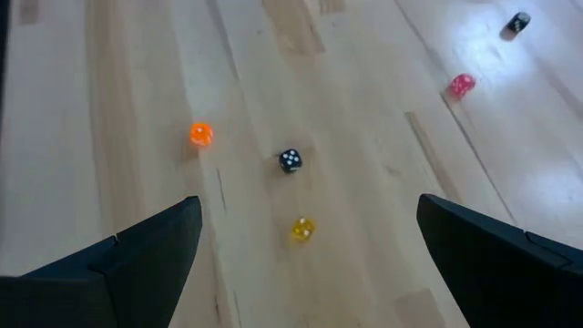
[request] With x increasing toward the image's left edge, which of the small orange die at (201,130) or the small translucent yellow die at (304,227) has the larger x?
[reply] the small orange die
[request] Moving from the small black die at (290,159) to the small orange die at (201,130), does the horizontal pixel coordinate increase?
[reply] no
